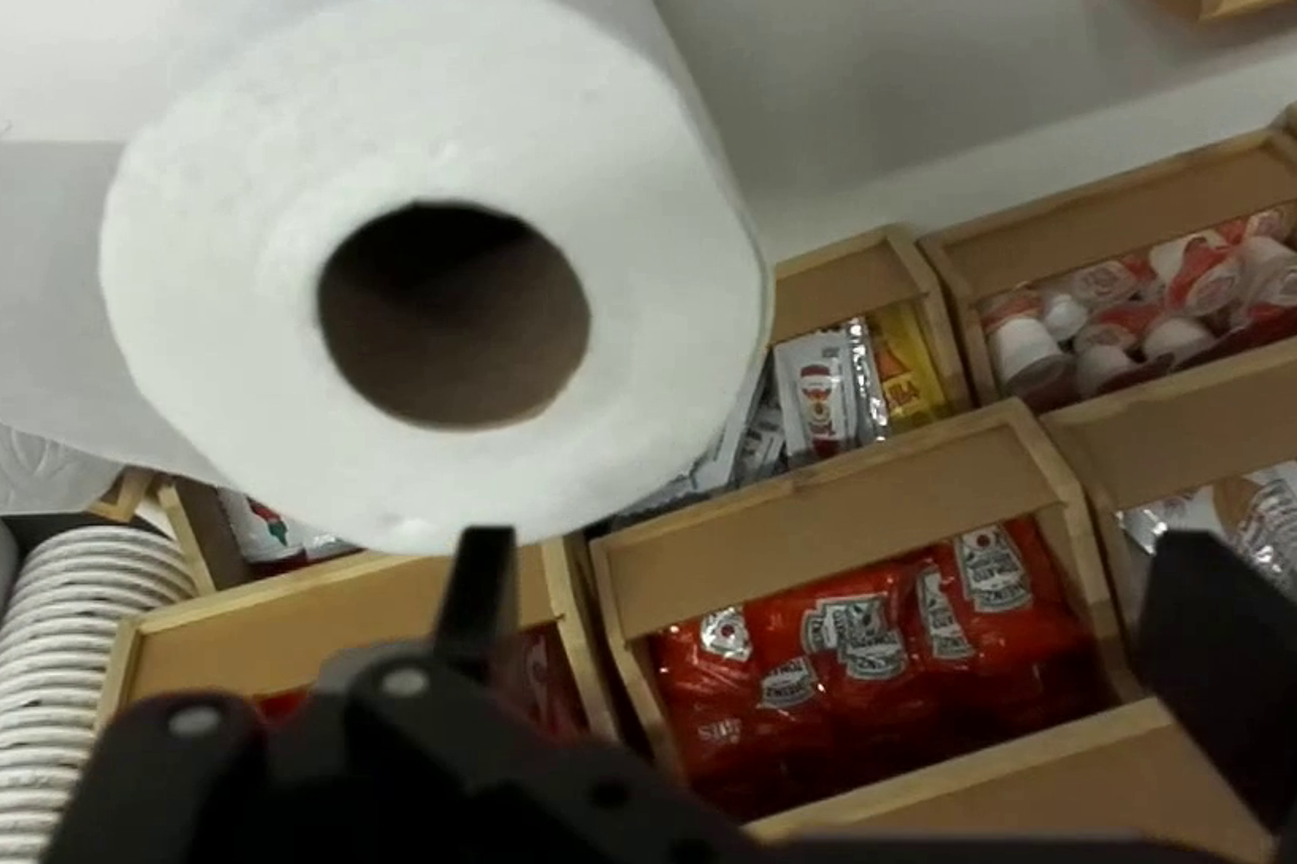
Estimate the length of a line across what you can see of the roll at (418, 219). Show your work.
Actual span ≈ 9.4 cm
Endpoints: (103, 219), (746, 219)
Apparent span = 746 - 103 = 643 px
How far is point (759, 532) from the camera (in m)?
0.411
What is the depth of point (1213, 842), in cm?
28.9
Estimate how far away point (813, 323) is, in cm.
48.8
